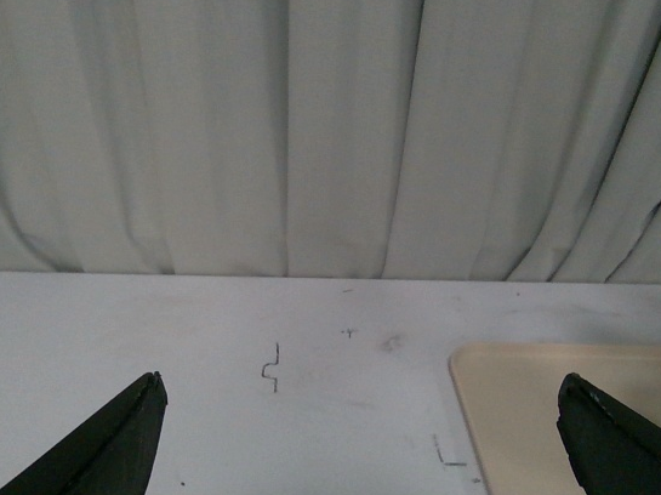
how far left right up down to get on the beige plate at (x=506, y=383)
Round it.
Answer: Right 7in, then down 10in.
Along the approach axis only, how far from the fingertips to the beige plate? Round it.
Answer: 10in.
